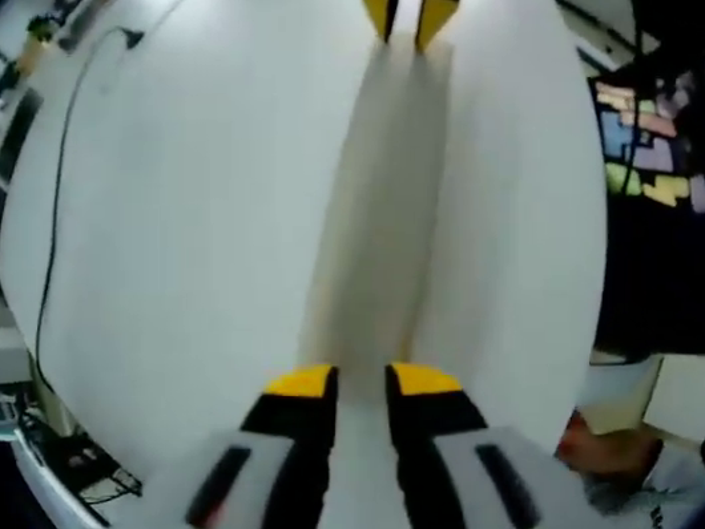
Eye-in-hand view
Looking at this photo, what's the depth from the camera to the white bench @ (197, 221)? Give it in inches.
The white bench @ (197, 221) sits about 6.8 in away.
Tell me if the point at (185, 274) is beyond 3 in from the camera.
yep
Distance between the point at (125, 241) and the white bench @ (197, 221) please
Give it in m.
Approximately 0.087 m.
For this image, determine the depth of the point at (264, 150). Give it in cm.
Looks like 17.2 cm.
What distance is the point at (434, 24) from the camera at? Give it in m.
0.113 m, roughly.
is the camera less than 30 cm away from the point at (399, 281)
yep
